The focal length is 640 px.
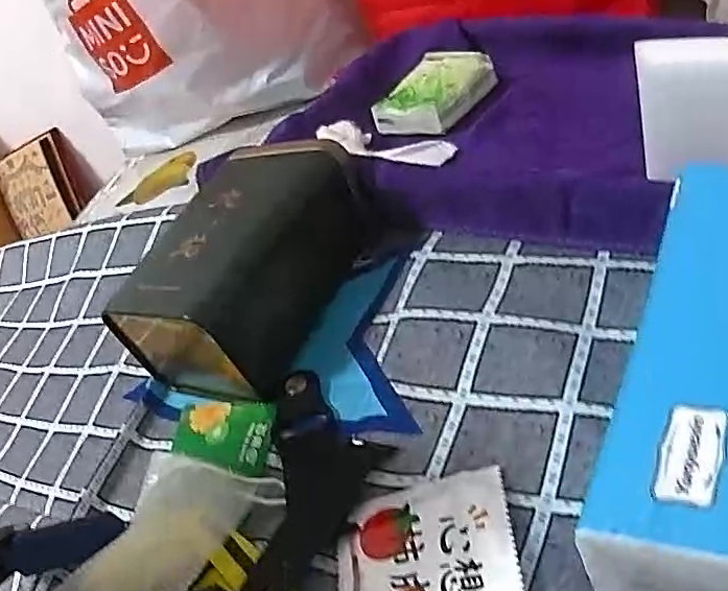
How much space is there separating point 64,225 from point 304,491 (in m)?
0.82

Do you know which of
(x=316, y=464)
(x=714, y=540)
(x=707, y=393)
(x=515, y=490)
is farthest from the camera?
(x=316, y=464)

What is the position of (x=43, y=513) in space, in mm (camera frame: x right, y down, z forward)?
(-175, 101, 296)

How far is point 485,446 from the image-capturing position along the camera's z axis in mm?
227

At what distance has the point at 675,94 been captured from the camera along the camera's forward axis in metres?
0.23

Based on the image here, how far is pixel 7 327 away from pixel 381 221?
13.12 inches

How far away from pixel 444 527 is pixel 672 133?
0.597ft

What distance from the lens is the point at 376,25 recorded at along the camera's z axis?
513 mm

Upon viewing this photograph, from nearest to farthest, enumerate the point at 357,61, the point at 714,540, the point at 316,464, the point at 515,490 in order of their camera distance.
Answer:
the point at 714,540 → the point at 515,490 → the point at 316,464 → the point at 357,61

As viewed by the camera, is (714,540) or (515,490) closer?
(714,540)

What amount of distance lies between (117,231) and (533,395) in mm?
342

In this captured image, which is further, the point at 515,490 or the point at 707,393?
the point at 515,490

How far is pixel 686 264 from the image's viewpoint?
0.594ft

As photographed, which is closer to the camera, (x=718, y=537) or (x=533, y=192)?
(x=718, y=537)

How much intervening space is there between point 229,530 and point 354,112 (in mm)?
302

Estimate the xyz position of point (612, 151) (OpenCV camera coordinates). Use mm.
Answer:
(129, -82, 324)

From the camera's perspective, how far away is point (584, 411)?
0.22m

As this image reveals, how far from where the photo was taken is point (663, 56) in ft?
0.74

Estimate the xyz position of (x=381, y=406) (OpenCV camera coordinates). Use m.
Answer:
(0.007, 0.045, 0.257)

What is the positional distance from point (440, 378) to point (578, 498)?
0.258 ft

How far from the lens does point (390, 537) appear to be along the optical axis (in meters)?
0.21

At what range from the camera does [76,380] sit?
37.1 centimetres

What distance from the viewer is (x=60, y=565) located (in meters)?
0.23
